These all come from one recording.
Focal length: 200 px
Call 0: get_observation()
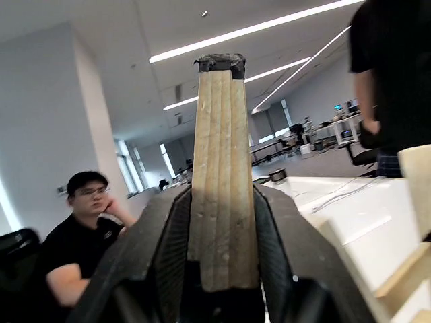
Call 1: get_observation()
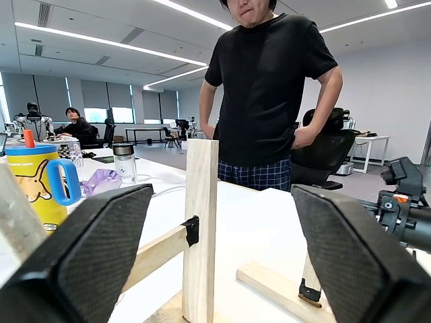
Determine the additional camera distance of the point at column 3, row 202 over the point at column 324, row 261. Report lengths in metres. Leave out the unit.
0.036
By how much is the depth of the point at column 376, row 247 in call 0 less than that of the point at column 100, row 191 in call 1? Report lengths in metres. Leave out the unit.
0.180
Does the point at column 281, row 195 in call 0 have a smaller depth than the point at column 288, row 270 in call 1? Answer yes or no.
yes
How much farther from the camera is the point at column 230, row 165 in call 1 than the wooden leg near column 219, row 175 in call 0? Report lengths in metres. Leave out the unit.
0.852
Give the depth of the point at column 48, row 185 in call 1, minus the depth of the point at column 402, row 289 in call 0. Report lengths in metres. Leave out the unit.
0.236
